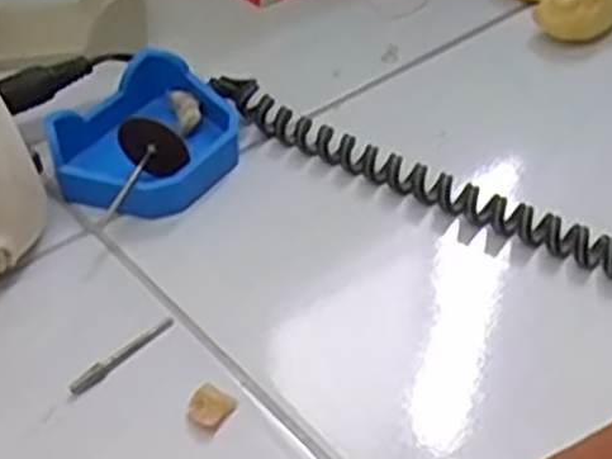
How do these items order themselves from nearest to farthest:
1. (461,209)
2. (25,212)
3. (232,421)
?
1. (232,421)
2. (25,212)
3. (461,209)

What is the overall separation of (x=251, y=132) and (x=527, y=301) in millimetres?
139

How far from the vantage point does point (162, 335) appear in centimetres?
32.1

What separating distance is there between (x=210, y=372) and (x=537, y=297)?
131 millimetres

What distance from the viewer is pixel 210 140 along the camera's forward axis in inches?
15.50

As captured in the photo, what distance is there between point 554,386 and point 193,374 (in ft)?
0.462

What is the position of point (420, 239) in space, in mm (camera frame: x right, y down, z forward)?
(47, 4, 377)

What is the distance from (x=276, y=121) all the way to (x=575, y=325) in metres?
0.150

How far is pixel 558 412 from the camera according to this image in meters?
0.354

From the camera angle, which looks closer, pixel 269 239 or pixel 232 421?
pixel 232 421

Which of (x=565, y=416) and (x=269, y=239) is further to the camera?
(x=269, y=239)

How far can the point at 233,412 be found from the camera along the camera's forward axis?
0.299m

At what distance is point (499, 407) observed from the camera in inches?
14.36

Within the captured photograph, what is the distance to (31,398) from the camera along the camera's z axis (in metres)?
0.301

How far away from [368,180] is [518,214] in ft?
0.206

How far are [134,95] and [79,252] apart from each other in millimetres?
85

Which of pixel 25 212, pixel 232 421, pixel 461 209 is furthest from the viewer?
pixel 461 209

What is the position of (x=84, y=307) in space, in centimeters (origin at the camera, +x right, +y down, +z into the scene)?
(-8.0, 2.8, 33.2)

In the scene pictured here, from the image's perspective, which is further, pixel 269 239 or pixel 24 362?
pixel 269 239

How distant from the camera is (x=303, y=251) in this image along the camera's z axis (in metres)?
0.390

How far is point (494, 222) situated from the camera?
0.360 m

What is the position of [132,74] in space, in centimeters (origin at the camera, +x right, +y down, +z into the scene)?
(-7.6, -6.8, 40.2)

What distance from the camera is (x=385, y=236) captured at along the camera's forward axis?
0.381 meters
